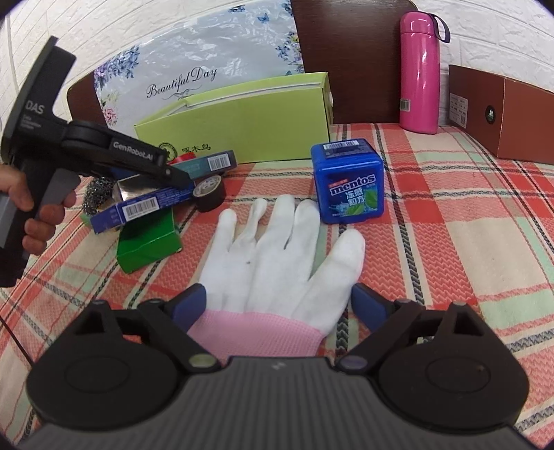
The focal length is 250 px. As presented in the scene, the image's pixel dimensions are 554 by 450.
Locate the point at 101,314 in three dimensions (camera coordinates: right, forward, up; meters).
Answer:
(-0.060, 0.069, -0.031)

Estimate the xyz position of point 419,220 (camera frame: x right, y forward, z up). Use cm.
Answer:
(12.2, 19.9, 0.3)

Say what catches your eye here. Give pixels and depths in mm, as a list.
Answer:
- glove [277,262]: 177 mm
- white painted brick wall [138,31]: 383 mm

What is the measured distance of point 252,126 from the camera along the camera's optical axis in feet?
0.987

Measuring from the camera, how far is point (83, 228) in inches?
11.71

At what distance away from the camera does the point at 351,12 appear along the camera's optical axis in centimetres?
30.3

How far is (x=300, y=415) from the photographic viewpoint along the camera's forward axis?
4.0 cm

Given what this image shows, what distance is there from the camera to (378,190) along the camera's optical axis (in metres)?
0.194

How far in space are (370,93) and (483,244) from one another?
0.330 meters

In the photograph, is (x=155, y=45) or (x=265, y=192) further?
(x=155, y=45)

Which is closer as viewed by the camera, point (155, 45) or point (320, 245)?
point (320, 245)

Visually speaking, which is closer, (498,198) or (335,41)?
(498,198)

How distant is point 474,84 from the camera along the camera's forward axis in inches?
9.92

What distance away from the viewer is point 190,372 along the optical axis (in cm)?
5.2

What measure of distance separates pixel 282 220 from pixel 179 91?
0.405 m

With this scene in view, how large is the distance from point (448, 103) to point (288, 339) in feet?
1.600

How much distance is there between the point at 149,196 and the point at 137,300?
3.66 inches

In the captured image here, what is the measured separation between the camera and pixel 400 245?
0.183 meters
